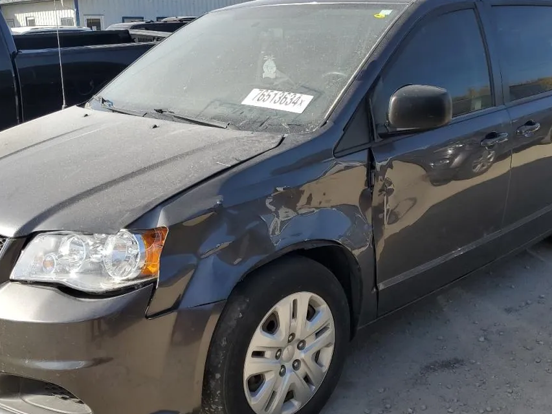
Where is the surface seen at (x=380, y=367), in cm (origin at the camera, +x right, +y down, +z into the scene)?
(55, 84, 338)

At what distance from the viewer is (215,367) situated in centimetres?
239

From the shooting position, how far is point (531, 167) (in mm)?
3904

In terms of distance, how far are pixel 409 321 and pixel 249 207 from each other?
1.85 m

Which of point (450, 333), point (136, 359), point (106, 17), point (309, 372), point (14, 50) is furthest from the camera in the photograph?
point (106, 17)

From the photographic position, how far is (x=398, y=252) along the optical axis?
3089mm

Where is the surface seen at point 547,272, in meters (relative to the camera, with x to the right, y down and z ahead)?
(1.97, 0.47, 4.65)

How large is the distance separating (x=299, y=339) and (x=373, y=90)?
3.79 feet

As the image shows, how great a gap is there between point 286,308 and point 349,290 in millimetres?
491

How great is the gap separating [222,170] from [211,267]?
386 millimetres

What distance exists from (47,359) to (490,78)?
2.71 metres

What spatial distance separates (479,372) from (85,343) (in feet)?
6.93

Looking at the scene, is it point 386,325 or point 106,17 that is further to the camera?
point 106,17

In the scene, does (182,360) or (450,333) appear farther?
(450,333)

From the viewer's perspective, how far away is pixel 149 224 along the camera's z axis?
2209 mm

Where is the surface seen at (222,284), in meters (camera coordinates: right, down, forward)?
(-0.19, 0.28, 2.31)

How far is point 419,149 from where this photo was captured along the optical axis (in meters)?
3.09

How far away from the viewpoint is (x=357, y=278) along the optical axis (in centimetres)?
292

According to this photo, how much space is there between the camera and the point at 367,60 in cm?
296

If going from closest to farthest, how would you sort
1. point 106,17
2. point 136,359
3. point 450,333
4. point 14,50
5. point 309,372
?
point 136,359, point 309,372, point 450,333, point 14,50, point 106,17

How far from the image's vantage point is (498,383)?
3.23 m

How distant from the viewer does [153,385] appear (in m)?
2.26

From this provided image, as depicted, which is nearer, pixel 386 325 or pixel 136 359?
pixel 136 359
